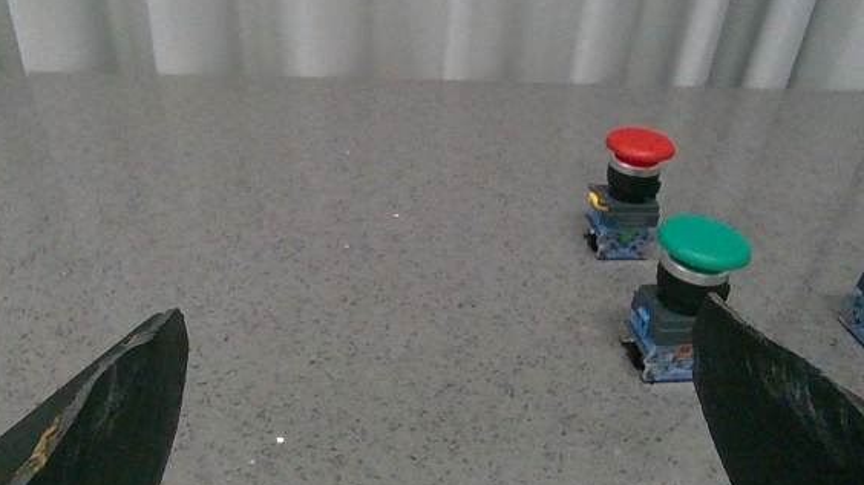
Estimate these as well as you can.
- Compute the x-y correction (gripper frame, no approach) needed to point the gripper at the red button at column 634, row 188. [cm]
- right: 14.5 cm, down: 10.6 cm
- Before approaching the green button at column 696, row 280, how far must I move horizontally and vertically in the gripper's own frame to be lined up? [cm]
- right: 13.1 cm, down: 9.4 cm
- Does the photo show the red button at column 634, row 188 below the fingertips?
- no
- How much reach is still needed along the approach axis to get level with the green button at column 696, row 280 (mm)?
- approximately 131 mm
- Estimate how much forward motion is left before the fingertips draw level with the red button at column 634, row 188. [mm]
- approximately 234 mm
